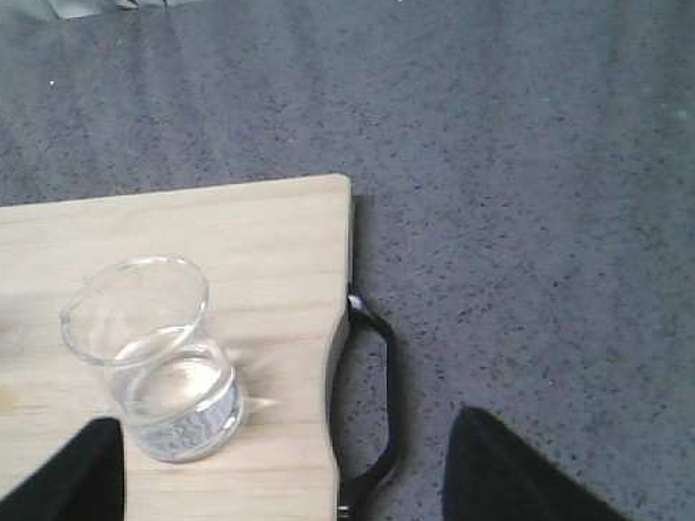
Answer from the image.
Is the black handle at <394, 398> right of the gripper or left of it? Answer in a sentence.
It's right for the black handle at <394, 398>.
What's the range from the camera to the black handle at <394, 398>? Use cm. Tell me briefly.
Roughly 26.4 centimetres from the viewpoint.
